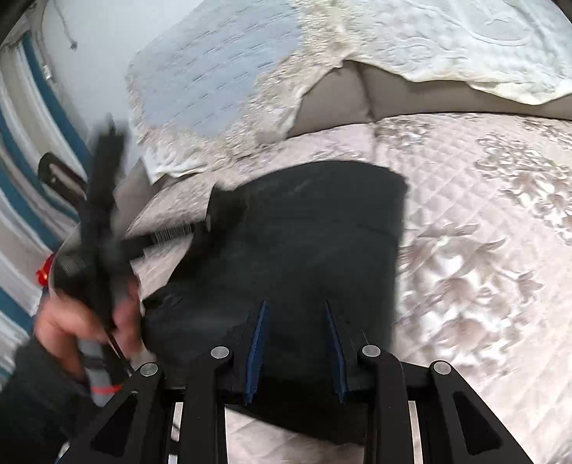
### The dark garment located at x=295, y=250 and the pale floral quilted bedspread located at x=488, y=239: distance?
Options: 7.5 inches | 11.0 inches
7.5 inches

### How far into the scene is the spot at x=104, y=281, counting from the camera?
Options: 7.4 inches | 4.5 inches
4.5 inches

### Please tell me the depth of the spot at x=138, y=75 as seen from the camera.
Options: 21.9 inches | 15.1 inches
21.9 inches

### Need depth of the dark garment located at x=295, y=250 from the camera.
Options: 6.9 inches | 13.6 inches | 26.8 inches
6.9 inches

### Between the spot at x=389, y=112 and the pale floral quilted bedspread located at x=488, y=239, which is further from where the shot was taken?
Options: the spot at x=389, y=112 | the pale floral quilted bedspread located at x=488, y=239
the spot at x=389, y=112

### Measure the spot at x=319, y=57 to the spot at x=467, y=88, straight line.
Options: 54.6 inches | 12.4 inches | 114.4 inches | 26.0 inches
12.4 inches

